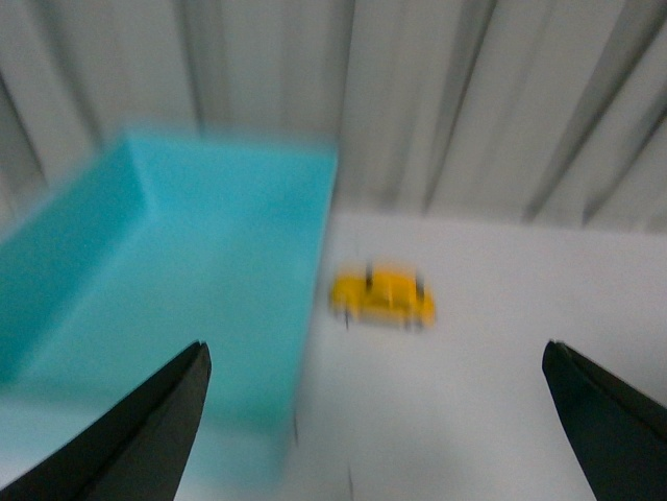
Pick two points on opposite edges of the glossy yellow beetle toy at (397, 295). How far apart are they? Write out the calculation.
Actual size ~ 9.9 cm
Edges: (331, 291), (433, 298)
Size in pixels = sqrt((433 - 331)**2 + (298 - 291)**2) = 102 px
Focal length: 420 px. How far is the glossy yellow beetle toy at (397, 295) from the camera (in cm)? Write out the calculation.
Depth = focal length * actual size / size in pixels = 420 * 9.9 / 102 = 40.8 cm
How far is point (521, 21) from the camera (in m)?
0.381
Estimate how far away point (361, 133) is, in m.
0.494
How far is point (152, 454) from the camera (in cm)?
7.5
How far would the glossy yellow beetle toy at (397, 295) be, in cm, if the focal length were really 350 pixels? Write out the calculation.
Depth = focal length * actual size / size in pixels = 350 * 9.9 / 102 = 34.0 cm
